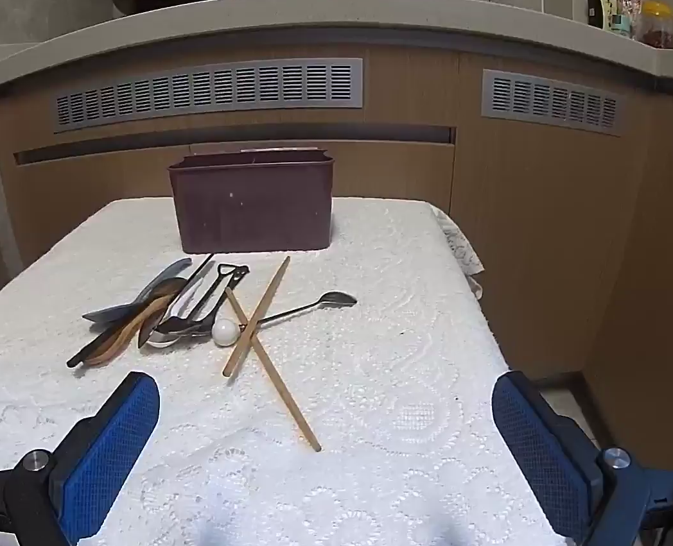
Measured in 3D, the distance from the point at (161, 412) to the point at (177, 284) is 168 mm.
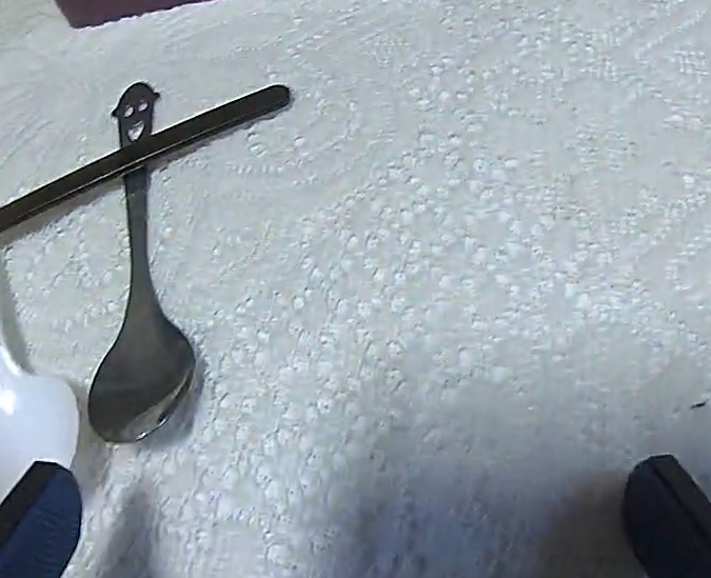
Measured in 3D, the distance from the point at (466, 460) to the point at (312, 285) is 54 mm.
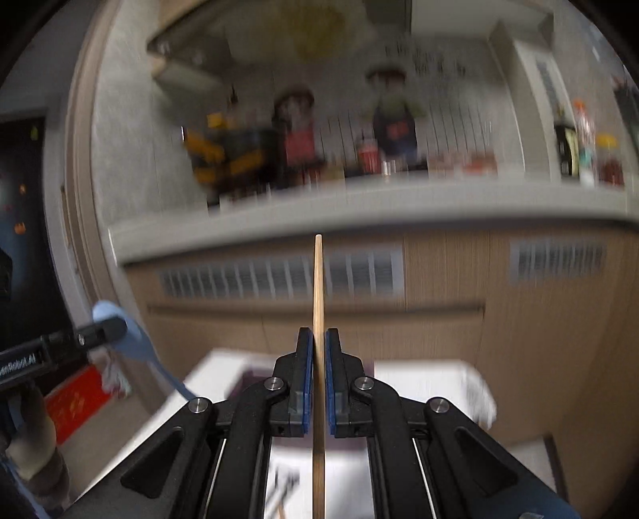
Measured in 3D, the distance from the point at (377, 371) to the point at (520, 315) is 297 mm.
